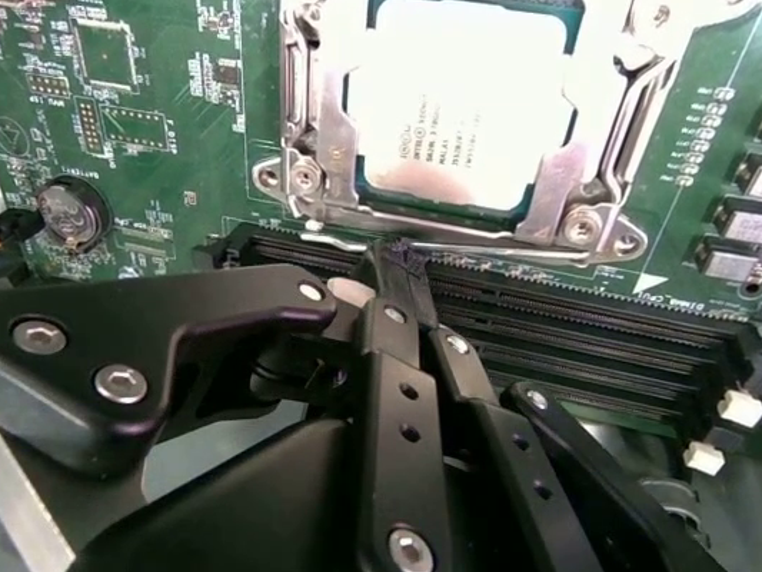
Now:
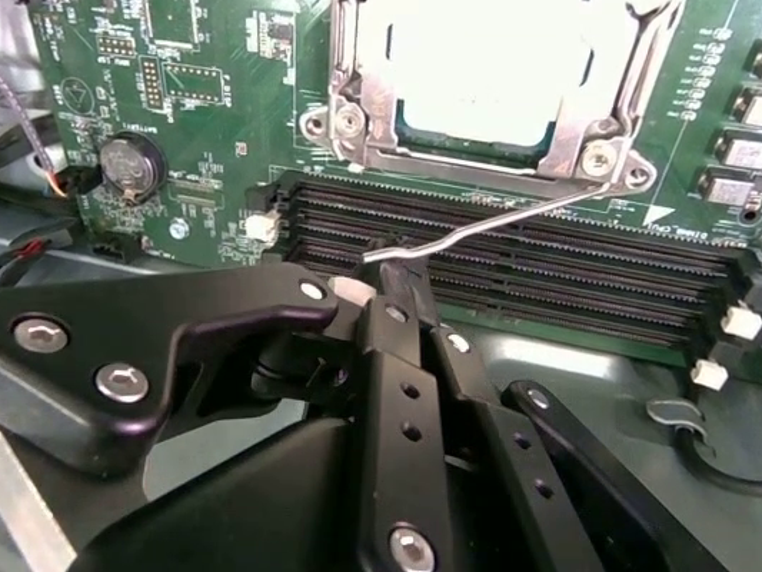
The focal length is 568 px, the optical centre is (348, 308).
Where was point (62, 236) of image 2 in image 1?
[2, 285]
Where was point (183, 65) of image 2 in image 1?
[122, 107]
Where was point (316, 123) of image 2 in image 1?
[270, 175]
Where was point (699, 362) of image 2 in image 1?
[693, 444]
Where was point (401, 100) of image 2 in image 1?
[360, 156]
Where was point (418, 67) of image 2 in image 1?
[378, 122]
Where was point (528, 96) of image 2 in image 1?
[503, 157]
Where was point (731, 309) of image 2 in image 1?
[729, 392]
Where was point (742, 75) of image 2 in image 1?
[746, 139]
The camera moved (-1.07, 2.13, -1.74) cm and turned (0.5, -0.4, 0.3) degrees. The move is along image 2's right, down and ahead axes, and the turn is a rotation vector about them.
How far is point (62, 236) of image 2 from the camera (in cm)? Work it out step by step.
Same point in image 1: (2, 285)
Lens distortion: small
Without the rotation = (2, 285) rotated by (-0.5, 0.4, -0.3) degrees = (7, 292)
Shift in y = 292 − 236 = 56 px
Pixels from centre = 292 − 308 = -16 px
Depth = (focal length × move down − pixels from centre × move ahead) / shift = (568 × 2.13 − (-16) × (-1.74)) / 56 = (1209.84 − 27.84) / 56 = 1182 / 56 = 21.1 cm
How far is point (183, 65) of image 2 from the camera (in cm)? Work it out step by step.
Same point in image 1: (122, 107)
Lens distortion: small
Without the rotation = (122, 107) rotated by (-0.5, 0.4, -0.3) degrees = (126, 114)
Shift in x = 126 − 183 = -57 px
Pixels from centre = 126 − 348 = -222 px
Depth = (focal length × move right − pixels from centre × move ahead) / shift = (568 × (-1.07) − (-222) × (-1.74)) / (-57) = (-607.76 − 386.28) / (-57) = -994.04 / (-57) = 17.4 cm
